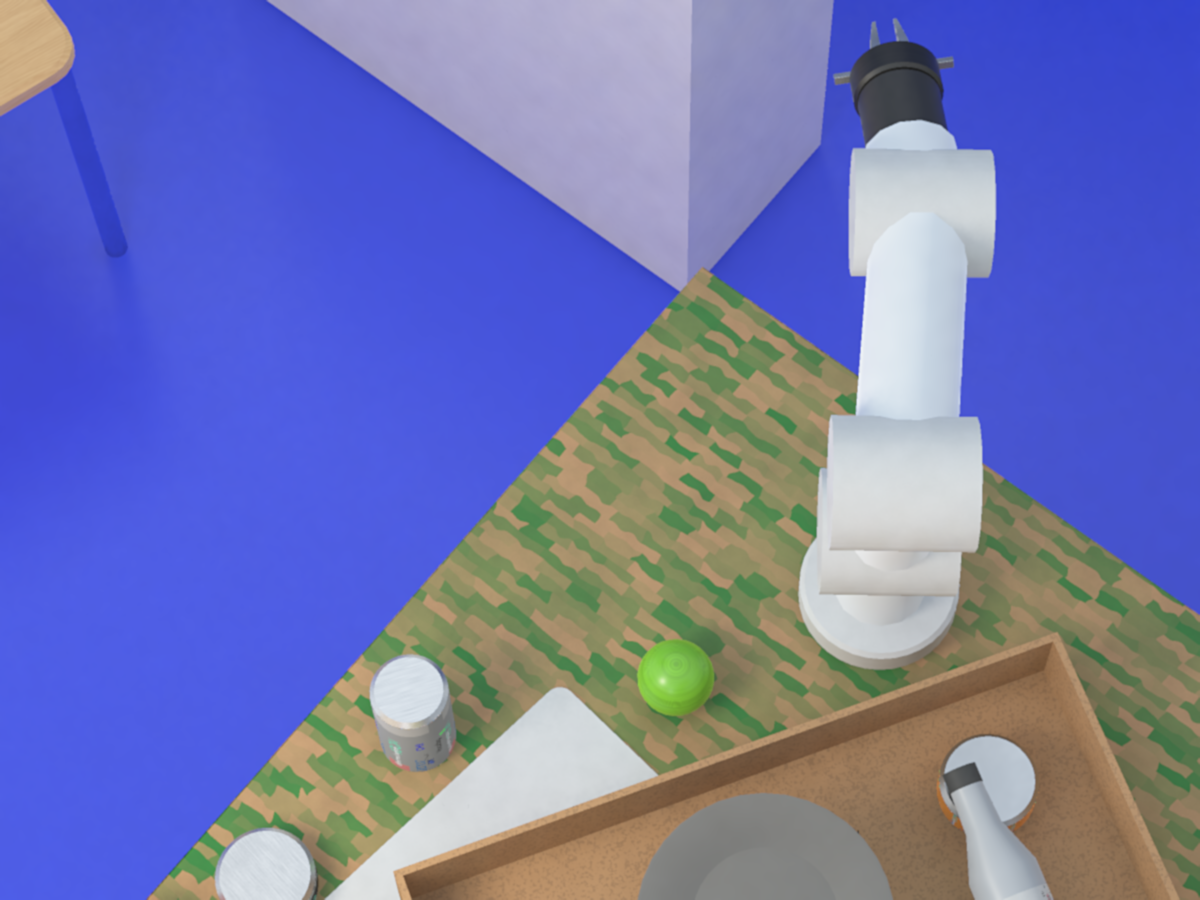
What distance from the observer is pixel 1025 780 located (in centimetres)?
280.1

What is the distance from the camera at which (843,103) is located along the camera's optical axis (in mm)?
4079

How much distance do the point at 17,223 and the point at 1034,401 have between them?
4.108 feet

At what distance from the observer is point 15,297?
3989 millimetres

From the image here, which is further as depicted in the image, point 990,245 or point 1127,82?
point 1127,82

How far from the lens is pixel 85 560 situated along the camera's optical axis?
3.848 metres

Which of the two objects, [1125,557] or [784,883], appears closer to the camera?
[784,883]

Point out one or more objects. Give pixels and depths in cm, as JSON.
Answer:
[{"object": "can", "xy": [413, 713], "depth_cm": 274.8}]

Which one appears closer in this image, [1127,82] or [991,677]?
[991,677]

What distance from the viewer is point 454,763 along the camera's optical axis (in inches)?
112.52

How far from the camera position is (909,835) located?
111.02 inches

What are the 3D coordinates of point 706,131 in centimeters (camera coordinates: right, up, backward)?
(11.8, 35.3, -365.1)

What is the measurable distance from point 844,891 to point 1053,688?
293 mm

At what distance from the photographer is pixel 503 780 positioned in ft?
9.347

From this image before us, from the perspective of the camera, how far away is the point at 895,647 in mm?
2857

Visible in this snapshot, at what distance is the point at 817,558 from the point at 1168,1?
1559mm

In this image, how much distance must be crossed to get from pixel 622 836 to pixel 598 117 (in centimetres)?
115.7

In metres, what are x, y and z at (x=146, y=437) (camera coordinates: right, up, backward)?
(-0.538, 0.015, -3.911)
